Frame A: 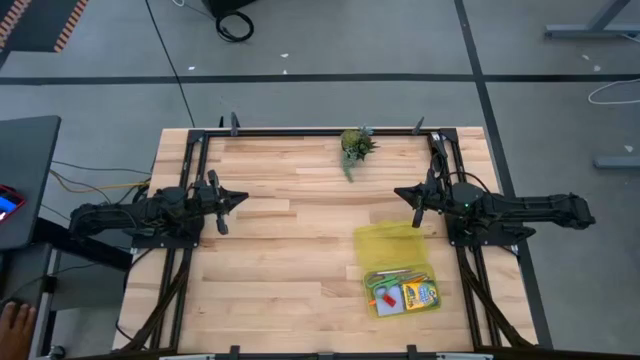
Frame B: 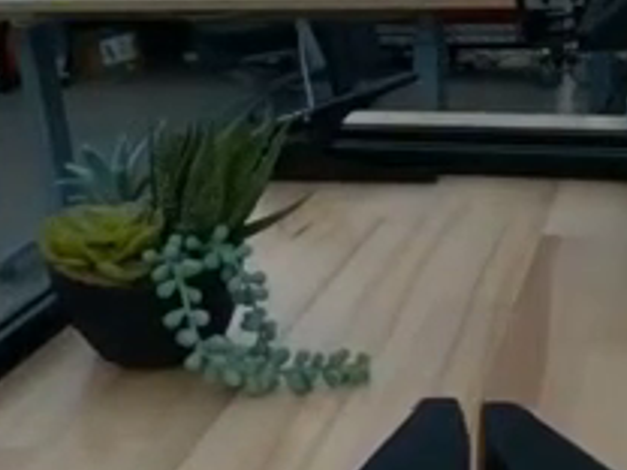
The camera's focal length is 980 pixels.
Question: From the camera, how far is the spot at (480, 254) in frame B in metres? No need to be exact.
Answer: Roughly 0.62 m.

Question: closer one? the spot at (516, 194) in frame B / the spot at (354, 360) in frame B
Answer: The spot at (354, 360) in frame B is the nearer one.

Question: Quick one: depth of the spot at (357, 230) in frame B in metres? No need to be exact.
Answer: It's 0.68 m away.

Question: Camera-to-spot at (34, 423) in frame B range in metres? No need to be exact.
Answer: 0.48 m from the camera.

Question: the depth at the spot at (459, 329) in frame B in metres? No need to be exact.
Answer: 0.53 m, roughly.

